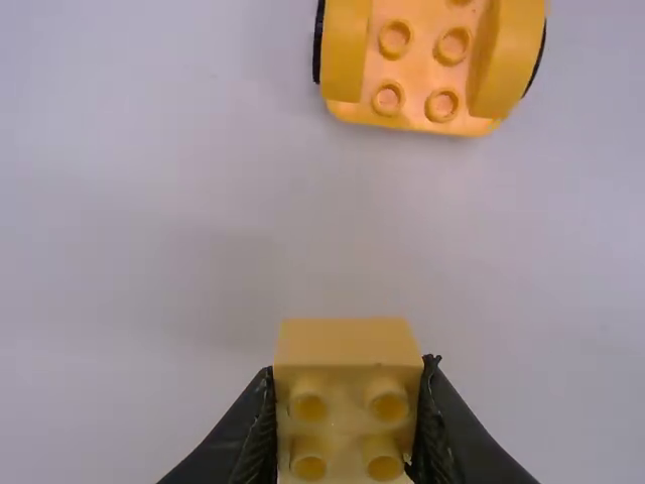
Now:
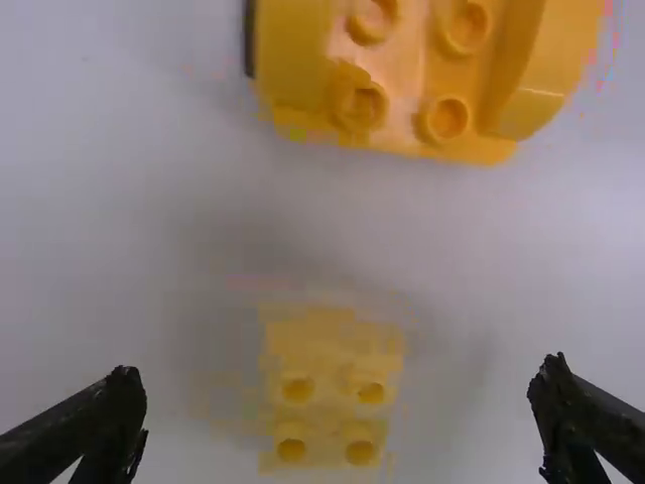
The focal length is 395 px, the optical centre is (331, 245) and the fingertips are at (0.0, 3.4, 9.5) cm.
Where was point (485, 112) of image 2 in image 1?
[471, 98]
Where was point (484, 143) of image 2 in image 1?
[473, 120]
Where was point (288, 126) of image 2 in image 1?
[341, 113]
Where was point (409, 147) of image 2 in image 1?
[422, 125]
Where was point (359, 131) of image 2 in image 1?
[387, 115]
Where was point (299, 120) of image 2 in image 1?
[348, 108]
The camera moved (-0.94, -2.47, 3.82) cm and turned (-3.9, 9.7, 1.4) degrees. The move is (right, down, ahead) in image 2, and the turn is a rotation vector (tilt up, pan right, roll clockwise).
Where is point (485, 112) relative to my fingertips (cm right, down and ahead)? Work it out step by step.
Match in image 1: (471, 98)
Lens distortion: small
With the camera's turn undone = (471, 98) rotated by (3.9, -9.7, -1.4) degrees = (398, 71)
Parallax in x = 398 − 485 = -87 px
Pixels from centre = 398 − 331 = 67 px
Depth = (focal length × move right − pixels from centre × move ahead) ÷ parallax = (395 × (-0.94) − 67 × 3.82) ÷ (-87) = (-371.3 − 255.94) ÷ (-87) = -627.24 ÷ (-87) = 7.2 cm
Right of the camera = (x − centre x) × depth ÷ focal length = (485 − 331) × 7.2 ÷ 395 = 2.8 cm
Down from the camera = (y − centre y) × depth ÷ focal length = (112 − 245) × 7.2 ÷ 395 = -2.4 cm
Offset = (right, down, depth) − fingertips = (2.8, -2.4, 7.2) − (0.0, 3.4, 9.5) = (2.8, -5.8, -2.3) cm
Would closing now pinch that exact spot? no
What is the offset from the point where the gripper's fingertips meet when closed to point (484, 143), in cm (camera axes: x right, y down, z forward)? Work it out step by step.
Match in image 1: (473, 120)
Lens distortion: small
With the camera's turn undone = (473, 120) rotated by (3.9, -9.7, -1.4) degrees = (400, 93)
Parallax in x = 400 − 484 = -84 px
Pixels from centre = 400 − 331 = 69 px
Depth = (focal length × move right − pixels from centre × move ahead) ÷ parallax = (395 × (-0.94) − 69 × 3.82) ÷ (-84) = (-371.3 − 263.58) ÷ (-84) = -634.88 ÷ (-84) = 7.6 cm
Right of the camera = (x − centre x) × depth ÷ focal length = (484 − 331) × 7.6 ÷ 395 = 2.9 cm
Down from the camera = (y − centre y) × depth ÷ focal length = (143 − 245) × 7.6 ÷ 395 = -2.0 cm
Offset = (right, down, depth) − fingertips = (2.9, -2.0, 7.6) − (0.0, 3.4, 9.5) = (2.9, -5.4, -1.9) cm
Would closing now pinch that exact spot? no
